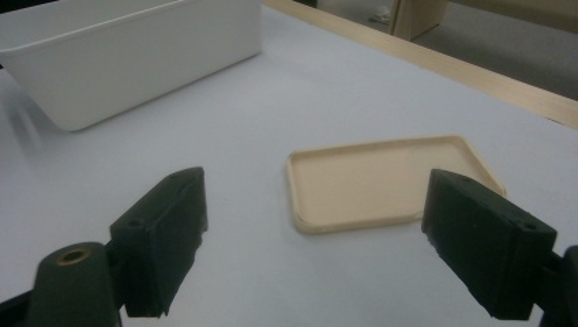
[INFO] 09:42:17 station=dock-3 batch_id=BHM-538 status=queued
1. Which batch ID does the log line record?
The log line records batch ID BHM-538.
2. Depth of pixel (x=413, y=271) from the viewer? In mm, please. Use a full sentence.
The distance from the camera to pixel (x=413, y=271) is 200 millimetres.
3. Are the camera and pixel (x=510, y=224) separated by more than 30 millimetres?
Yes.
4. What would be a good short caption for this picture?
Gripper approaching a flat beige item
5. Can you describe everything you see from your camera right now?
I see a pale tabletop with a shallow beige tray-like item lying on it, between my two dark gripper fingers. A white bin stands at the upper left. A light wooden edge runs across the upper right, with a grey floor beyond it.
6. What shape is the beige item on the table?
It is a flat rectangle with rounded corners and a slightly raised rim.
